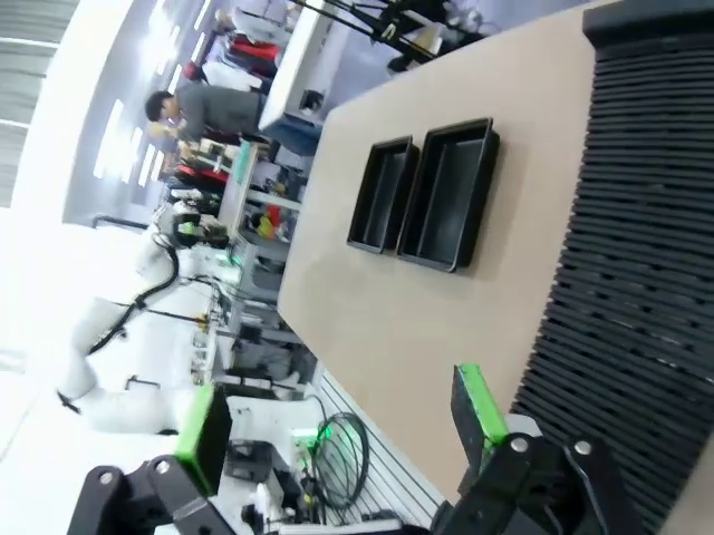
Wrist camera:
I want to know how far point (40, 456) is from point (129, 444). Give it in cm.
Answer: Approx. 84.3 centimetres.
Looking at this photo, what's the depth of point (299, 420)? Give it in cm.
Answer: Approx. 101.2 centimetres.
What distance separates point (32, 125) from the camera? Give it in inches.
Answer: Approx. 113.7 inches.
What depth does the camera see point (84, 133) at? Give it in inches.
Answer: Approx. 130.9 inches.
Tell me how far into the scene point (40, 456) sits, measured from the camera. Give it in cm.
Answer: Approx. 230.4 centimetres.
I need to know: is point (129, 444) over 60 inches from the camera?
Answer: Yes.
